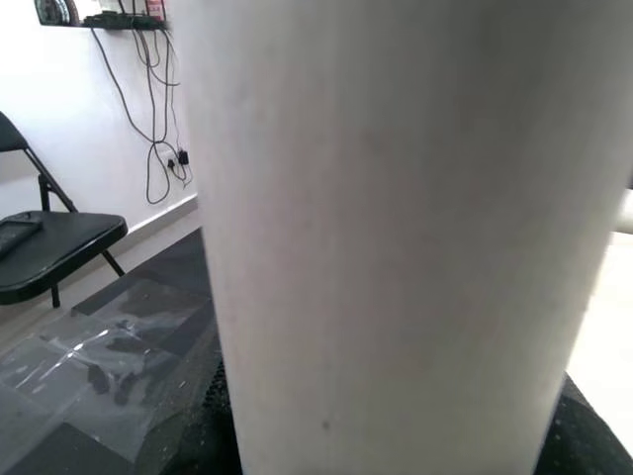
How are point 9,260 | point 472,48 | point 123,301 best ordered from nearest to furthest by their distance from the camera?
point 472,48, point 123,301, point 9,260

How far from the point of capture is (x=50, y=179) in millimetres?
1216

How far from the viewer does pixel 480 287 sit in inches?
2.06

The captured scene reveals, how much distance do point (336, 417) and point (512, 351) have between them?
1.03 inches

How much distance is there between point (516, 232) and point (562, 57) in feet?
0.068

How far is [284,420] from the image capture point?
2.37 inches

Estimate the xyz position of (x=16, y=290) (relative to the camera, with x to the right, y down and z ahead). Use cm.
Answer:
(-63.5, 11.6, 84.0)

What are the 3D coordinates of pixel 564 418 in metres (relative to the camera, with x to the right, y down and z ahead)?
(0.038, 0.028, 0.062)

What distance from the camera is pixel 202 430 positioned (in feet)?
0.196

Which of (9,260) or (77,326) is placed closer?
(77,326)

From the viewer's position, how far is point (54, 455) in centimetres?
17.0

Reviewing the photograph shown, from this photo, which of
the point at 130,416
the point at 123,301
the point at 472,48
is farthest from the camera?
the point at 123,301

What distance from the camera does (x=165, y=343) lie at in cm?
22.8

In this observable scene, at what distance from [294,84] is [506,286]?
0.122 feet

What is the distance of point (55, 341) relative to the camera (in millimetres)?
229

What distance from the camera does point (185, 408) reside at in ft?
0.203

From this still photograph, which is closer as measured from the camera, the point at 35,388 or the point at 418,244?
the point at 418,244

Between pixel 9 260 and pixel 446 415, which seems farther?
pixel 9 260

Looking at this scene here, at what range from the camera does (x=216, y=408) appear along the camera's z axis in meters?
0.062

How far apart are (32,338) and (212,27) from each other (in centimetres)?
25.4

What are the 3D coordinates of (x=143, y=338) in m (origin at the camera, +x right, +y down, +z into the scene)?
(-0.101, 0.060, 0.232)

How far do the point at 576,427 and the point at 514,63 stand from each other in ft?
0.177

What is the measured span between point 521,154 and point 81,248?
1.127m
